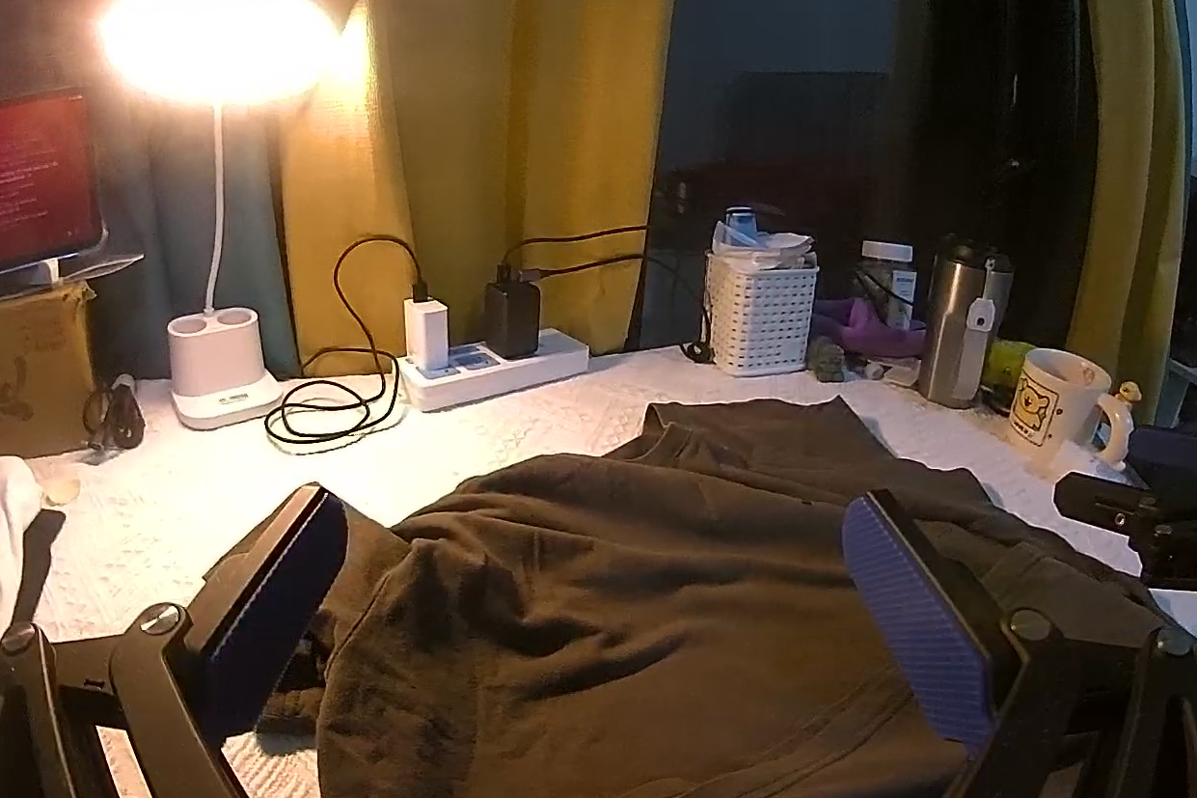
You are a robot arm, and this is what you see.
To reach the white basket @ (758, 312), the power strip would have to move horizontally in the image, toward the right.
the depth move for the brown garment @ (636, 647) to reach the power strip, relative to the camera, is farther
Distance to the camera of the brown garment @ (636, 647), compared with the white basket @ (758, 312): closer.
